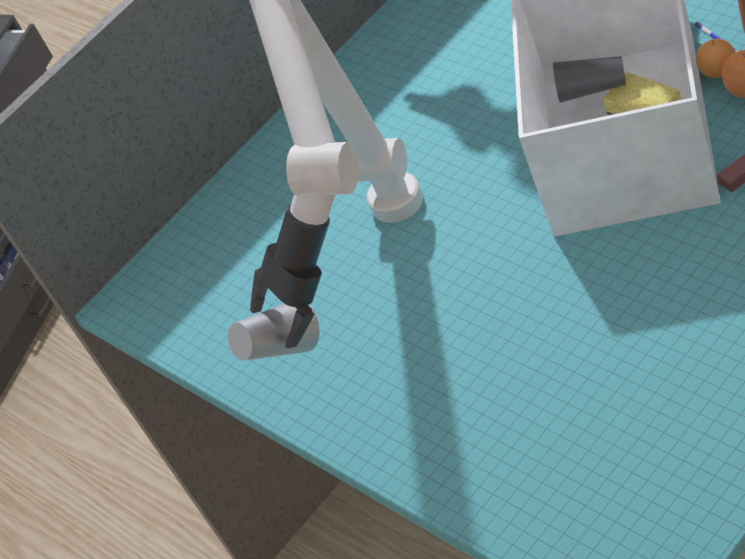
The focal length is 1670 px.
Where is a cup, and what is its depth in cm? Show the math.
Position in the image: (270, 335)
Opposite edges: (228, 337), (318, 324)
Size in the image = sqrt((318 - 228)**2 + (337 - 324)**2) = 91 px
Real size ~ 12.7 cm
Depth = focal length * real size / size in the image = 1670 * 12.7 / 91 = 233.1 cm
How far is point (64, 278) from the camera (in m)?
2.766
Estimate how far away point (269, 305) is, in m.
2.685
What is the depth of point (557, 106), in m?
2.773
